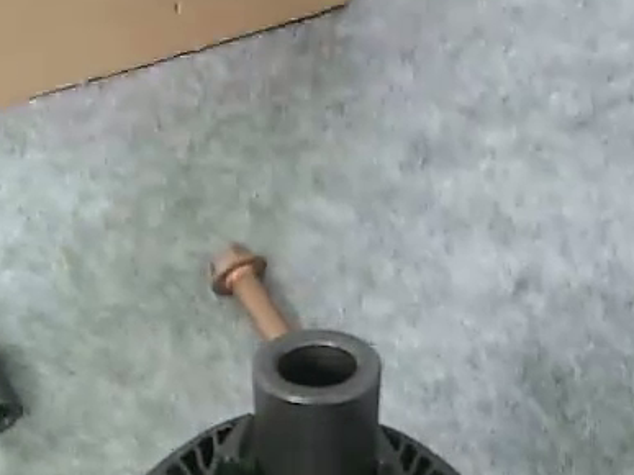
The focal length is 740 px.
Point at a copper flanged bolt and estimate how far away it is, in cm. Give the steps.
Location: (236, 271)
Edges: (219, 256), (284, 318)
Apparent size = √((284 − 219)² + (318 − 256)²) = 90 px
Real size ≈ 3.0 cm
Distance = focal length × real size / apparent size = 740 × 3.0 / 90 = 24.7 cm
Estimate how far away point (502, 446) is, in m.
0.22
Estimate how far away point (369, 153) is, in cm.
27.6
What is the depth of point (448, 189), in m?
0.26
